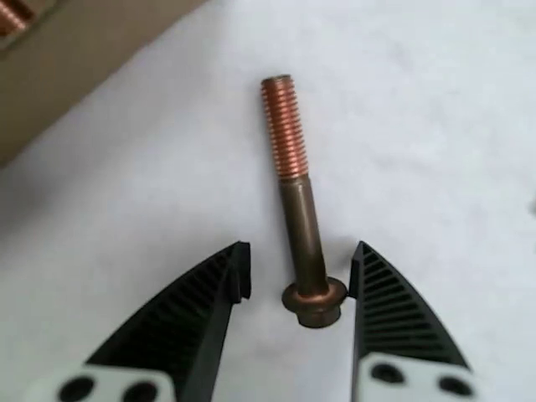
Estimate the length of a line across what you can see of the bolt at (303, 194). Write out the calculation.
Physical size: about 7.9 cm
Endpoints: (292, 79), (317, 328)
Apparent size = sqrt((317 - 292)^2 + (328 - 79)^2) = 250 px
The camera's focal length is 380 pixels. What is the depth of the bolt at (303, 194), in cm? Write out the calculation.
Depth = focal length * physical size / apparent size = 380 * 7.9 / 250 = 12.0 cm
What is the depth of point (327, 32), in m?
0.108
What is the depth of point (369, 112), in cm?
11.5
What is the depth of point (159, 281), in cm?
13.6
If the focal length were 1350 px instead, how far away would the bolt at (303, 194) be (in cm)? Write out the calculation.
Depth = focal length * physical size / apparent size = 1350 * 7.9 / 250 = 42.7 cm
